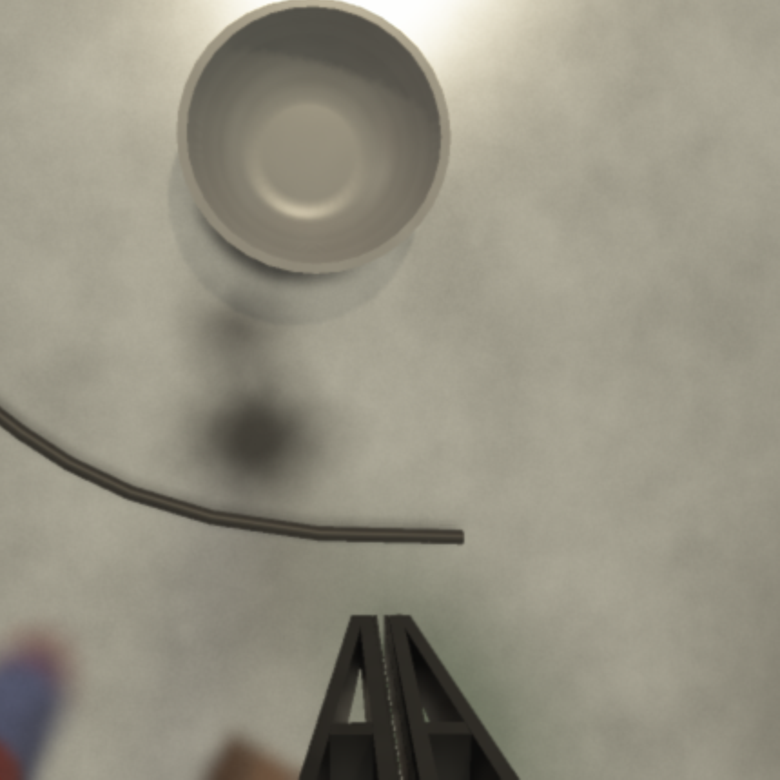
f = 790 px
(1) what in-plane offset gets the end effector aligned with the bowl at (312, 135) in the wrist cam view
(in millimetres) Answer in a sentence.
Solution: You'd go 10 mm left and 75 mm up.
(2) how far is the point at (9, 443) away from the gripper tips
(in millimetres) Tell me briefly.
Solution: Something like 178 mm.
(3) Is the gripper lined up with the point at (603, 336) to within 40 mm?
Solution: no
